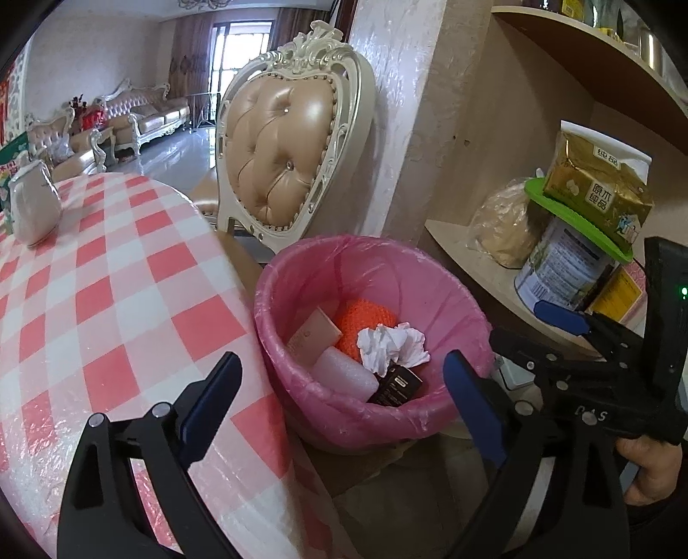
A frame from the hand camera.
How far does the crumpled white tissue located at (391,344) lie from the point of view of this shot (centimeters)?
It's about 31.0 cm away.
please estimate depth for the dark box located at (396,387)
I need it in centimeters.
Around 30.0 cm.
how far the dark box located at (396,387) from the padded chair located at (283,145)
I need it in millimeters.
Roughly 468 mm in a straight line.
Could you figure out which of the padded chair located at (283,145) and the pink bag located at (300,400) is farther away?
It's the padded chair.
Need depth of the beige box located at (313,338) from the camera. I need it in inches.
The camera is 13.2 in from the beige box located at (313,338).
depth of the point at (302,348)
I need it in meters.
About 0.334 m from the camera.
